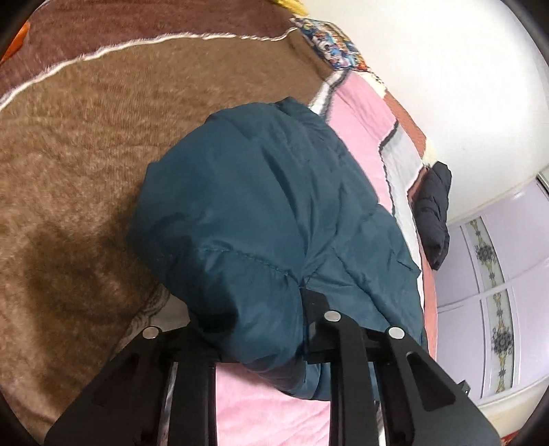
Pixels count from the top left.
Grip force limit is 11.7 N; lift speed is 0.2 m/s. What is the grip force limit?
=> 11.7 N
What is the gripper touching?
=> It appears to be holding the dark blue-grey fabric.
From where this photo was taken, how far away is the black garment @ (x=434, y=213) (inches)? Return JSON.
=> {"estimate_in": 34.6}
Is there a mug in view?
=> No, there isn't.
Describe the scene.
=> A dark blue-grey piece of fabric, which looks like a garment, is bunched up over a brown fuzzy surface and a pink striped cloth. Another dark bundled item lies further back on the right, near a white wall and white furniture with patterned panels. Black gripper parts show at the bottom edge.
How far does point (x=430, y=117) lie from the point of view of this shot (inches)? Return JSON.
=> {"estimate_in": 41.2}
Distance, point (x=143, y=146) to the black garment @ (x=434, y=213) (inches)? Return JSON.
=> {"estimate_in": 47.4}
